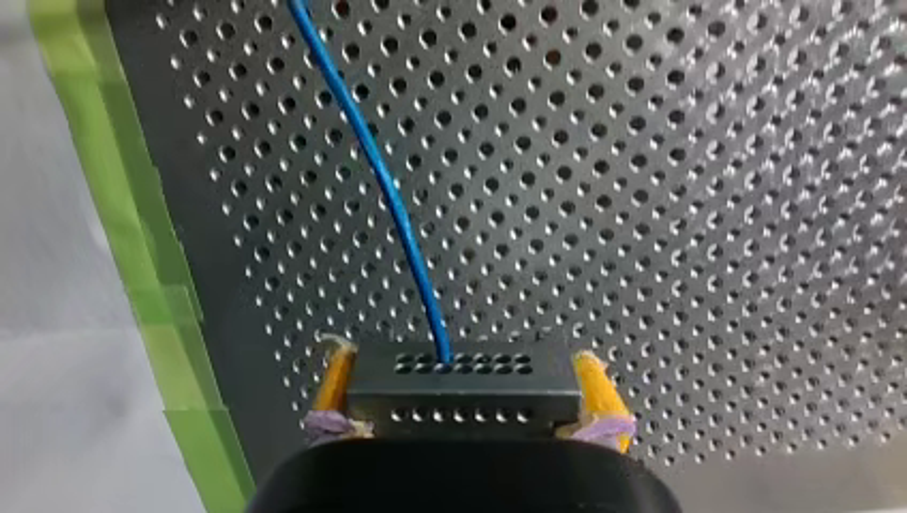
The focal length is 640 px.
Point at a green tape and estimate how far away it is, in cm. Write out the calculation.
Pixel: (118, 214)
Opposite edges: (115, 262), (179, 242)
Span in the image = √((179 − 115)² + (262 − 242)²) = 67 px
Real span ≈ 4.2 cm
Distance from the camera = focal length × real span ÷ span in the image = 640 × 4.2 ÷ 67 = 40.1 cm
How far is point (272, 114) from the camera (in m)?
0.34
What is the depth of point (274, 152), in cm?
35.4
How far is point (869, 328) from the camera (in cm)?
38.9
